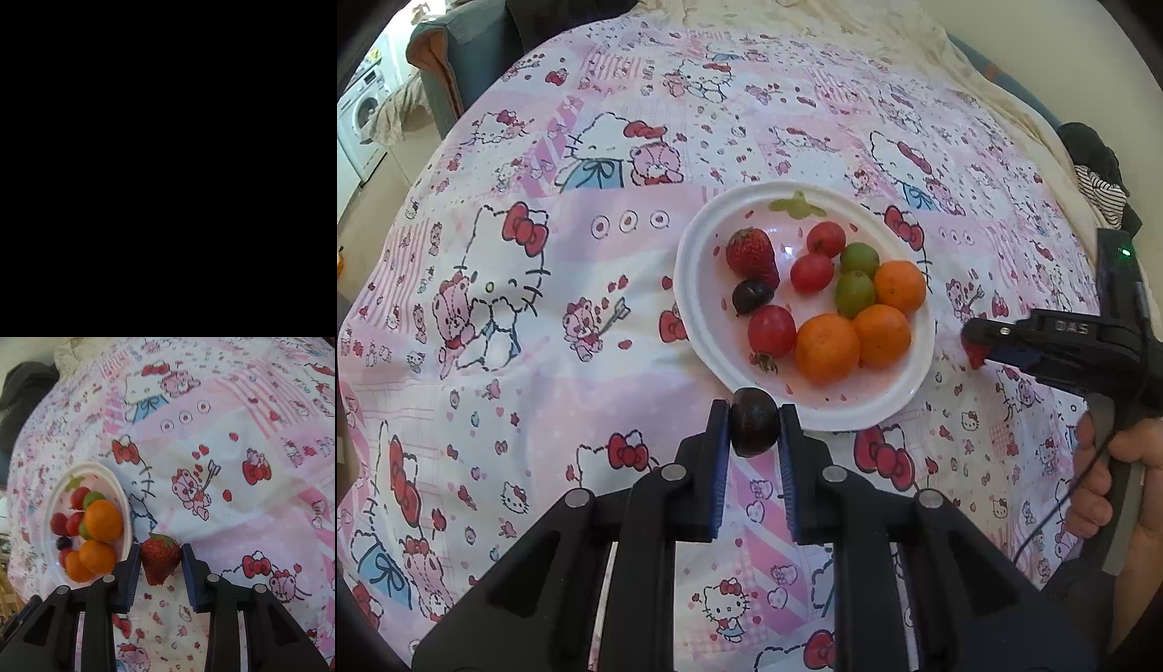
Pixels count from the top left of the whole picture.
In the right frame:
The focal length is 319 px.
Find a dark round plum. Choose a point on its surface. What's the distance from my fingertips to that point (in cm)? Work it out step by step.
Where the fingertips would meet: pixel (751, 414), depth ≈ 13.1 cm
Dark round plum: pixel (754, 430), depth ≈ 10.8 cm
Ahead = object depth - fingertip depth = 10.8 - 13.1 = -2.3 cm
Right of the fingertips ≈ 0.1 cm
Down from the fingertips ≈ 0.0 cm
Distance = sqrt(ahead^2 + right^2 + down^2) = sqrt((-2.3)^2 + 0.1^2 + 0.0^2) = 2.3 cm
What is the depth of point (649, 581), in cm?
4.2
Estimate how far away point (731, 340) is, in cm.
20.1
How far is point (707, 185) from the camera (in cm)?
23.1
